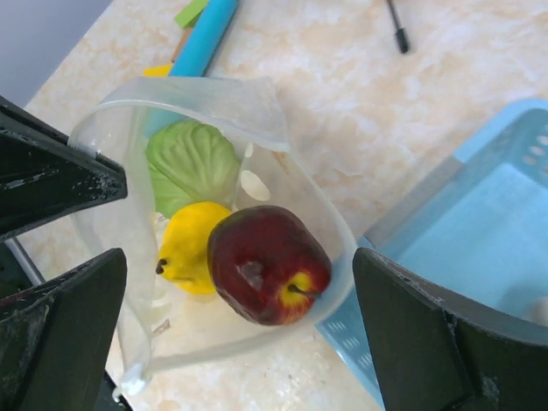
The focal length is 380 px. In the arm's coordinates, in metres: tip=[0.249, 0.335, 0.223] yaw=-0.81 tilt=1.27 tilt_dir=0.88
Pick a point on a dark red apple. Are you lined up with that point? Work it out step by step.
Dark red apple: pixel (269, 260)
Spot straight below the gripper: (288, 286)
Offset right in the picture ≈ -0.010 m
Offset up in the picture ≈ 0.015 m
Picture right, in the arm's axes = (cos(yaw), sin(yaw)) = (cos(-0.81), sin(-0.81)) = (0.689, -0.724)
Picture up, in the arm's axes = (-sin(yaw), cos(yaw)) = (0.724, 0.689)
Move = offset right * picture right + offset up * picture up = -0.010 * (0.689, -0.724) + 0.015 * (0.724, 0.689) = (0.004, 0.018) m
Target = tip + move = (0.249, 0.335) + (0.004, 0.018) = (0.253, 0.353) m
Length of the move = sqrt(0.004^2 + 0.018^2) = 0.018 m
Lined up (within 0.02 m)? 0.018 < 0.02, so yes
